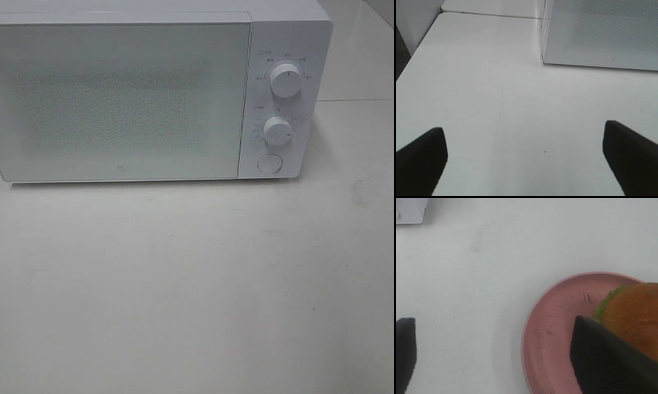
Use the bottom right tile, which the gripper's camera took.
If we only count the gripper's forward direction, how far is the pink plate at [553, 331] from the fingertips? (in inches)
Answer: 7.6in.
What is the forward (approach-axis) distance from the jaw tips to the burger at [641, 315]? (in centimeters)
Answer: 12.1cm.
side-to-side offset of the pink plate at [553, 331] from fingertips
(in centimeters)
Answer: Right 8.1cm.
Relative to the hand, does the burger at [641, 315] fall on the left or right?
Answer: Right.
